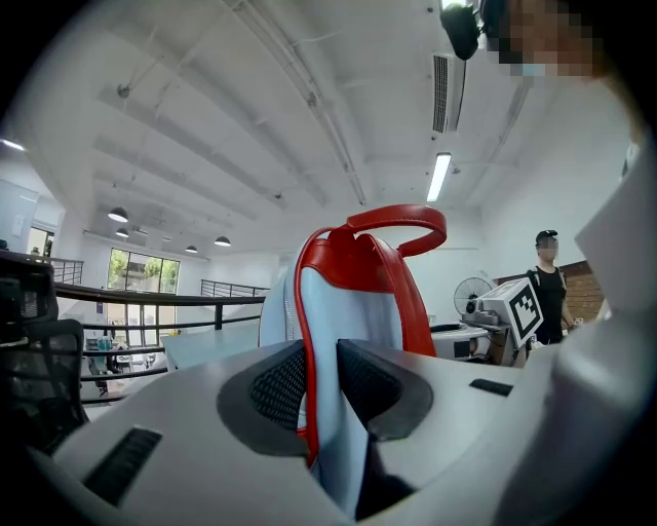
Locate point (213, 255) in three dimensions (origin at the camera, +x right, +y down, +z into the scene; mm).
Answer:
(-6169, -405, 7273)

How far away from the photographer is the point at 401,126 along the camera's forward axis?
6.121 feet

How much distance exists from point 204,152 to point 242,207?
273.3 centimetres

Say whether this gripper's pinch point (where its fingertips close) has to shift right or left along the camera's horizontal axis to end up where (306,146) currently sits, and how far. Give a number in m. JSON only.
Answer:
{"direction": "left", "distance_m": 0.427}

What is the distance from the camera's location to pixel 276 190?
4380mm

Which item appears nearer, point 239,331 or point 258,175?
point 239,331

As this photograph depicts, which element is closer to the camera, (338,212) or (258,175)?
(258,175)

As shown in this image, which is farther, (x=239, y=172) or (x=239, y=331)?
(x=239, y=172)

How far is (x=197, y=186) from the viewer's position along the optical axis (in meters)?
3.67

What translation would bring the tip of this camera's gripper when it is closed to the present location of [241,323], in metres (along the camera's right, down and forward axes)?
(-0.982, 0.635, 1.463)

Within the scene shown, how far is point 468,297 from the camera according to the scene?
2455 mm

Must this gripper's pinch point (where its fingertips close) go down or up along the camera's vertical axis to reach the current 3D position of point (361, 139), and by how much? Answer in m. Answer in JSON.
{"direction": "up", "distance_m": 2.234}

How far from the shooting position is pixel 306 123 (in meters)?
2.14

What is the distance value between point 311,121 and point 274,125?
0.68 m

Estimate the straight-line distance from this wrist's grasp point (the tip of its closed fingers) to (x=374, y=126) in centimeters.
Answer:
304.3

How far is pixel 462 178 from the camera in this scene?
2.51 metres

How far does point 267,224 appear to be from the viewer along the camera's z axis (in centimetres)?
585.6

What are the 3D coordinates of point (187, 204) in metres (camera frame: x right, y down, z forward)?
(-5.142, -2.129, 4.353)

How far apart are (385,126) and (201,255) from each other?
9.46m

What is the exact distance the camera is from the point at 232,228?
6687 mm

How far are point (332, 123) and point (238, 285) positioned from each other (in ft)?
21.74

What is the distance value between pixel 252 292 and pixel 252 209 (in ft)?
10.79

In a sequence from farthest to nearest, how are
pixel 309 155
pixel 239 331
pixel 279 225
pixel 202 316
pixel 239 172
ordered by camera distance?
pixel 202 316 > pixel 279 225 > pixel 239 172 > pixel 309 155 > pixel 239 331

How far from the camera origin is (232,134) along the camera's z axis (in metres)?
2.25

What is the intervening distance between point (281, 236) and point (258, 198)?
157.1cm

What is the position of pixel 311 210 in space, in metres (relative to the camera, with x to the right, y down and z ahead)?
(-0.542, -1.810, 5.142)

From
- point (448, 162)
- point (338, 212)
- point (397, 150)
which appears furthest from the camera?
point (338, 212)
